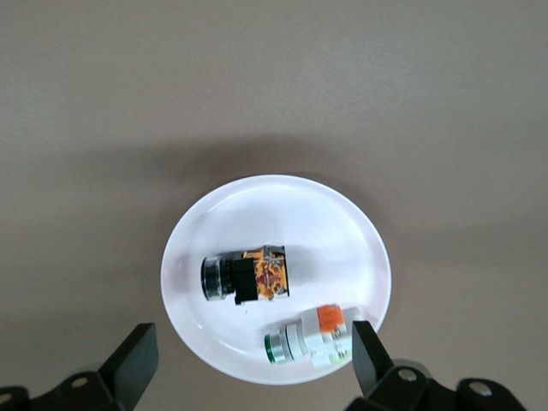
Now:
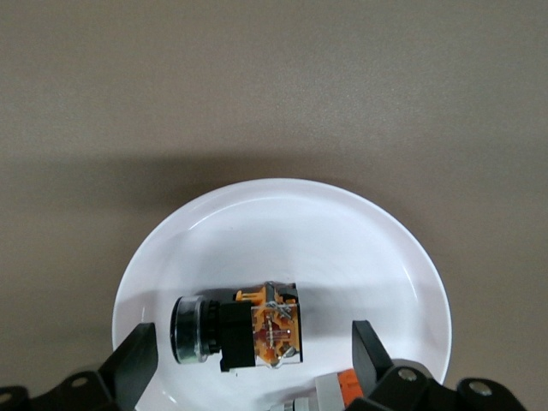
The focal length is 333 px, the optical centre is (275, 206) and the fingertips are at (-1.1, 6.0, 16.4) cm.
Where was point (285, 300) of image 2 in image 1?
[276, 256]
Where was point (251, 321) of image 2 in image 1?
[254, 270]
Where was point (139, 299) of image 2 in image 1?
[177, 260]
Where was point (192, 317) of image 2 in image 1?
[214, 269]
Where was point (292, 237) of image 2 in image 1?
[280, 213]
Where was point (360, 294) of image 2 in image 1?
[330, 253]
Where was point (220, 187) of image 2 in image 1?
[231, 182]
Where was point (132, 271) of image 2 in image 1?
[171, 242]
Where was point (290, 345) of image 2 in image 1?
[281, 285]
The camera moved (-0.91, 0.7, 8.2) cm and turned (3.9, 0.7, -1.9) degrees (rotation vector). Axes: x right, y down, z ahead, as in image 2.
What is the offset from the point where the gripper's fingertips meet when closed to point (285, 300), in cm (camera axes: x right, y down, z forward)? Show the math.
Match in image 1: (276, 256)
Lens distortion: small
Without the rotation = (276, 256) rotated by (-3.9, -0.7, 1.9) degrees = (270, 279)
Parallax in y = 279 − 300 = -21 px
Pixels from centre = 279 − 206 = 73 px
Depth = (focal length × move down − pixels from centre × move ahead) ÷ parallax = (333 × 0.7 − 73 × 8.2) ÷ (-21) = (233.1 − 598.6) ÷ (-21) = -365.5 ÷ (-21) = 17.4 cm
Right of the camera = (x − centre x) × depth ÷ focal length = (285 − 275) × 17.4 ÷ 333 = 0.5 cm
Down from the camera = (y − centre y) × depth ÷ focal length = (300 − 206) × 17.4 ÷ 333 = 4.9 cm
From the fingertips = (right, down, depth) − fingertips = (0.5, 4.9, 17.4) − (-1.1, 6.0, 16.4) = (1.6, -1.1, 1.0) cm
Between the fingers? maybe
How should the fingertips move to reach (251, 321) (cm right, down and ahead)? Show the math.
Match in image 1: (254, 270)
Lens distortion: small
Without the rotation = (254, 270) rotated by (-3.9, -0.7, 1.9) degrees = (247, 293)
Parallax in y = 293 − 321 = -28 px
Pixels from centre = 293 − 206 = 87 px
Depth = (focal length × move down − pixels from centre × move ahead) ÷ parallax = (333 × 0.7 − 87 × 8.2) ÷ (-28) = (233.1 − 713.4) ÷ (-28) = -480.3 ÷ (-28) = 17.2 cm
Right of the camera = (x − centre x) × depth ÷ focal length = (251 − 275) × 17.2 ÷ 333 = -1.2 cm
Down from the camera = (y − centre y) × depth ÷ focal length = (321 − 206) × 17.2 ÷ 333 = 5.9 cm
From the fingertips = (right, down, depth) − fingertips = (-1.2, 5.9, 17.2) − (-1.1, 6.0, 16.4) = (-0.1, -0.1, 0.8) cm
Between the fingers? maybe
